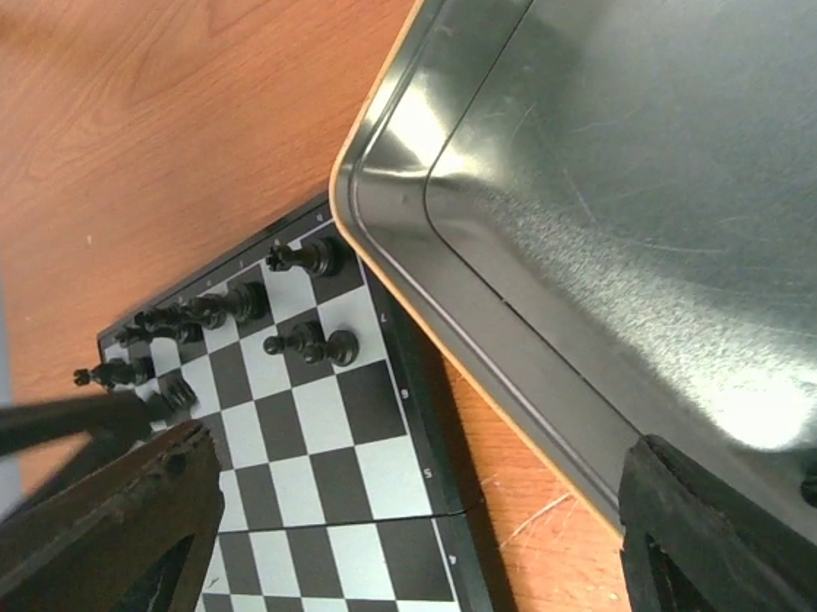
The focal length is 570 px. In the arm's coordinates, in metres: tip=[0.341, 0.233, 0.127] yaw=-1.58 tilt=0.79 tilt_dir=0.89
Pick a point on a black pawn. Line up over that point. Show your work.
Black pawn: at (341, 348)
Spot straight below the gripper: (648, 350)
Error right in the picture ≈ -0.117 m
Error up in the picture ≈ -0.009 m
Picture right, in the arm's axes = (cos(yaw), sin(yaw)) = (cos(-1.58), sin(-1.58)) = (-0.009, -1.000)
Picture up, in the arm's axes = (-sin(yaw), cos(yaw)) = (1.000, -0.009)
Move = error right · picture right + error up · picture up = -0.117 · (-0.009, -1.000) + (-0.009) · (1.000, -0.009) = (-0.008, 0.117) m
New position = tip + move = (0.341, 0.233) + (-0.008, 0.117) = (0.333, 0.350) m
Distance to move = √((-0.008)² + 0.117²) = 0.117 m
Lined up to begin with (within 0.02 m)? 0.117 ≥ 0.02, so no
